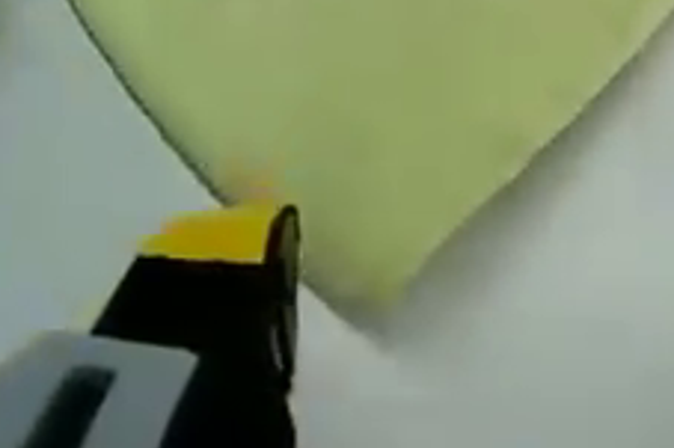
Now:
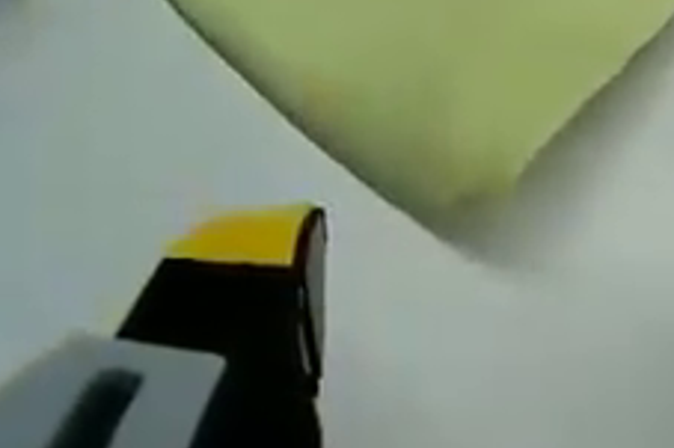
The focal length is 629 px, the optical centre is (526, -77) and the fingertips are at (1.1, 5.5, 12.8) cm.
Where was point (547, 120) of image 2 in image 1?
[448, 220]
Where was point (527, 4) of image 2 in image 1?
[447, 86]
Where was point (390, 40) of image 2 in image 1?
[313, 119]
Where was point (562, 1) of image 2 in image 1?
[482, 84]
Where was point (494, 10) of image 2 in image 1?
[415, 91]
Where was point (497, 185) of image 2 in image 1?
[388, 288]
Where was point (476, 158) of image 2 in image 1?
[385, 249]
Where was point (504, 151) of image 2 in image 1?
[404, 251]
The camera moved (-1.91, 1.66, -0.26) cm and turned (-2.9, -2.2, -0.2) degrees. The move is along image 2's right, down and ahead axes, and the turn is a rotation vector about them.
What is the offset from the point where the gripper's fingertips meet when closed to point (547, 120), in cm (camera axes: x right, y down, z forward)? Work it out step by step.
Same point in image 1: (448, 220)
Lens distortion: too large to triangulate
Depth ~ 15.6 cm
Right of the camera ~ 0.5 cm
Down from the camera ~ 5.1 cm
Offset = (right, down, depth) - fingertips = (0.5, 5.1, 15.6) - (1.1, 5.5, 12.8) = (-0.6, -0.4, 2.8) cm
Would closing now pinch that exact spot? no
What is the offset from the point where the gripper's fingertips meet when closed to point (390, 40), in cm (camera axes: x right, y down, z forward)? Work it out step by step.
Same point in image 1: (313, 119)
Lens distortion: too large to triangulate
Depth ~ 20.2 cm
Right of the camera ~ -4.5 cm
Down from the camera ~ 3.9 cm
Offset = (right, down, depth) - fingertips = (-4.5, 3.9, 20.2) - (1.1, 5.5, 12.8) = (-5.6, -1.6, 7.4) cm
Would closing now pinch that exact spot? no
